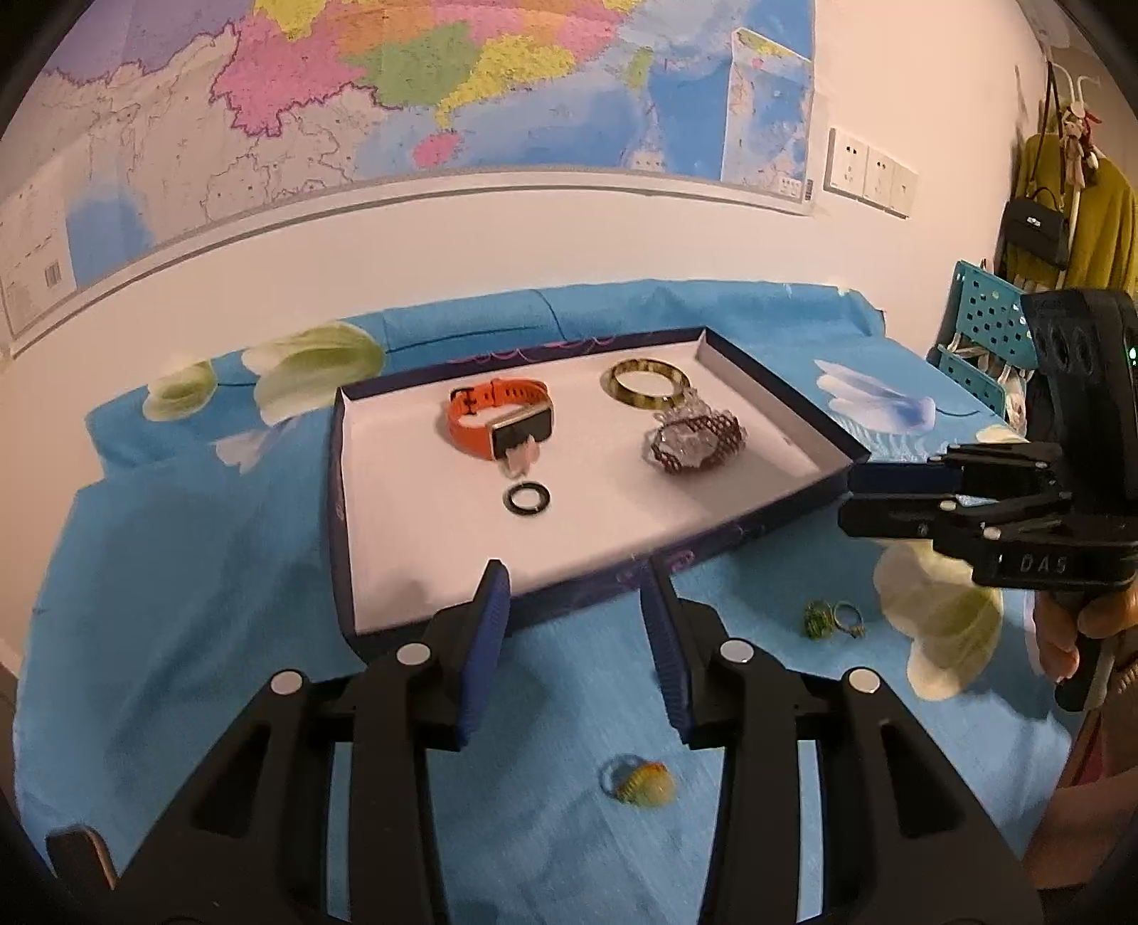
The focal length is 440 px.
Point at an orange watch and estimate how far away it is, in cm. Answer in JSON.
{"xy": [488, 441], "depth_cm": 24.0}
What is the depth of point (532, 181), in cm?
30.7
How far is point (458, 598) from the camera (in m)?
0.18
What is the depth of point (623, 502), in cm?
23.2
